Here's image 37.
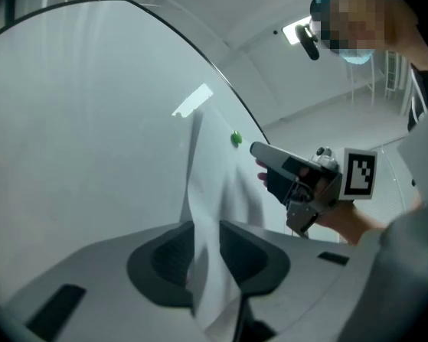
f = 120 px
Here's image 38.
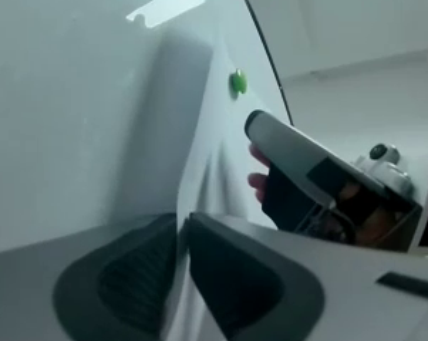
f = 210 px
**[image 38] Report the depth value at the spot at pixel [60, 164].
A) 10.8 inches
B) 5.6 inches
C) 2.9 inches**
C) 2.9 inches

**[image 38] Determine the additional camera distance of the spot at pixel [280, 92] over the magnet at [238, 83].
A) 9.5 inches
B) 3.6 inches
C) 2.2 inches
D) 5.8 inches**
A) 9.5 inches

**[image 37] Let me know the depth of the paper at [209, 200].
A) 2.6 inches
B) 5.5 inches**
B) 5.5 inches

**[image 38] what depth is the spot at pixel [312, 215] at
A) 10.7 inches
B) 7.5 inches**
B) 7.5 inches

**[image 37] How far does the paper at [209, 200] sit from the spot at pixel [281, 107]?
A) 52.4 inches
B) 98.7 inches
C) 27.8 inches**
B) 98.7 inches

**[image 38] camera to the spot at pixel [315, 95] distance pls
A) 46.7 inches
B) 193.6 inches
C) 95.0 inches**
C) 95.0 inches

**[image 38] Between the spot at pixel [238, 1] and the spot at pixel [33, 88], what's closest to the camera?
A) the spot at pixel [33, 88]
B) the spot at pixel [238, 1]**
A) the spot at pixel [33, 88]

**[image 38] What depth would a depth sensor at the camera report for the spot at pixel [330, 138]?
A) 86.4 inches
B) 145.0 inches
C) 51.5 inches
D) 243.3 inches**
A) 86.4 inches

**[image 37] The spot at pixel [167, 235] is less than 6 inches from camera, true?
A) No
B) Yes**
B) Yes

